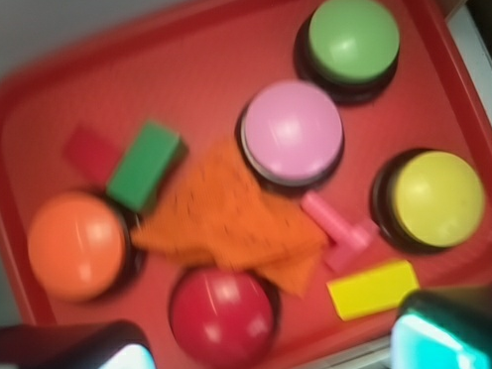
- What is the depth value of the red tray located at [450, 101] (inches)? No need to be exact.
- roughly 11 in
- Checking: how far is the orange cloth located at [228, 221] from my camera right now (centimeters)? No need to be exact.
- roughly 23 cm
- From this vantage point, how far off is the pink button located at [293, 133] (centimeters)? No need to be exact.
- roughly 23 cm
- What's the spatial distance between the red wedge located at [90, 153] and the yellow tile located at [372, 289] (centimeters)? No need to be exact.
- roughly 24 cm
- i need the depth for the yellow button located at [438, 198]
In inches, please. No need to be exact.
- roughly 9 in
